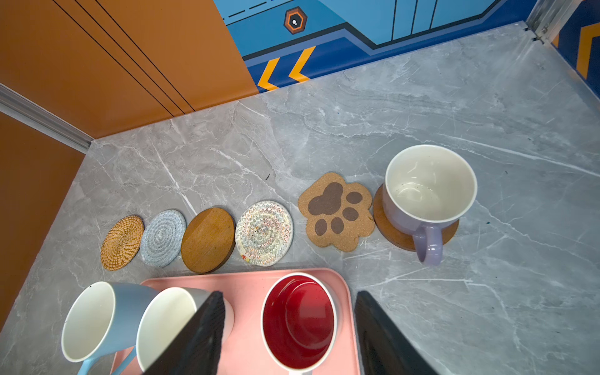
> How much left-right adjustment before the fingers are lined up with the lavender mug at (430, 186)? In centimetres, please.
right 19.7 cm
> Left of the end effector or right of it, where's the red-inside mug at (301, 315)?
right
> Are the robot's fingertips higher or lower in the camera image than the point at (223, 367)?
higher
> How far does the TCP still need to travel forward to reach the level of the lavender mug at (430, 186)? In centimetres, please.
around 19.8 cm
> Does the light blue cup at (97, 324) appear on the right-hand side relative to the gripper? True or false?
false
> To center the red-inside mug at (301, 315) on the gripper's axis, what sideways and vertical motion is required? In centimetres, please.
right 1.4 cm, down 19.7 cm
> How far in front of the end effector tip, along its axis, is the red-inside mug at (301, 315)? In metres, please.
around 0.119 m
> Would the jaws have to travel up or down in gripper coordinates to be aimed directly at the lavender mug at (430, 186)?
down
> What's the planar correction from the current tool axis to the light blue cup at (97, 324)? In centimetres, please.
left 27.8 cm, down 22.1 cm
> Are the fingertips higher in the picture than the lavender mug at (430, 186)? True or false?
false
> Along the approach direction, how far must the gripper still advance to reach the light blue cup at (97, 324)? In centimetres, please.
around 12.4 cm
